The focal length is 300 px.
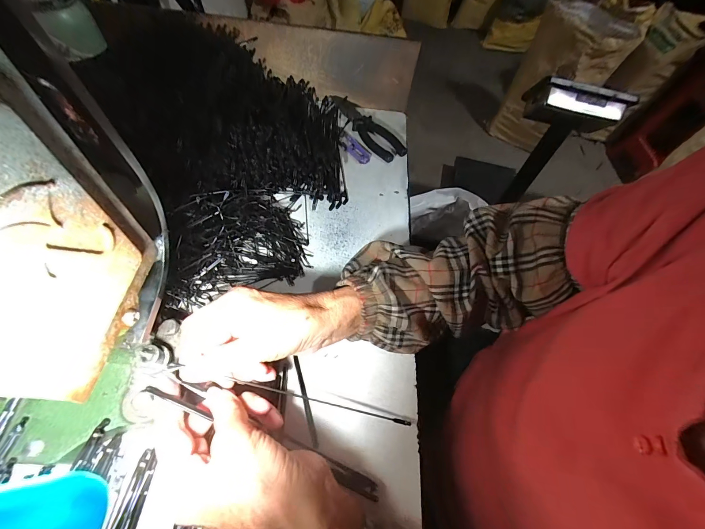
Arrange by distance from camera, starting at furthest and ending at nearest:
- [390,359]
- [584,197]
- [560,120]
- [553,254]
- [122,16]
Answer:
[584,197]
[560,120]
[122,16]
[390,359]
[553,254]

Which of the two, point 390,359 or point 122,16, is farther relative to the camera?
point 122,16

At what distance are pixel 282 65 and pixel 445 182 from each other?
1.251 meters

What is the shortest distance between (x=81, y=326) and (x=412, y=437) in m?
0.257

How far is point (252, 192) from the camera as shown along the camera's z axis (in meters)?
0.376

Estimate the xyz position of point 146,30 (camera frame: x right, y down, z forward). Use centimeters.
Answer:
(-30.1, -34.1, 44.1)

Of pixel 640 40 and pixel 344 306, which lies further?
pixel 640 40

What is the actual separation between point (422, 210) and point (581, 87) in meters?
0.530

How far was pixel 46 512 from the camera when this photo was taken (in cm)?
7.2

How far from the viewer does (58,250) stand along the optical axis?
11.7 centimetres

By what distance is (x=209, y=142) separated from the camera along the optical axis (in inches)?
13.97

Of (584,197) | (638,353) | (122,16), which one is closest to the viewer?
(638,353)

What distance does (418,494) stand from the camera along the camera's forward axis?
0.247 meters

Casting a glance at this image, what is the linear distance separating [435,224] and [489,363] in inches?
24.36

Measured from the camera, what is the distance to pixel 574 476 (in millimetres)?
193

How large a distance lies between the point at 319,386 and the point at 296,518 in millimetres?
126

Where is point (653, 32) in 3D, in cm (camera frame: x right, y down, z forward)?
(179.1, -137.6, 179.6)

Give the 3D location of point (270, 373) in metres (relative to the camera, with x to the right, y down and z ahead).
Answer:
(-0.068, 0.089, 0.248)

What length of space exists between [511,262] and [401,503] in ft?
0.718

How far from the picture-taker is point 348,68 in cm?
50.9

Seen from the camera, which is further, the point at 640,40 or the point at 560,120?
the point at 640,40

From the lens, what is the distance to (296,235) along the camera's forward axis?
383mm

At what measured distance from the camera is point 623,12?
1.615 m
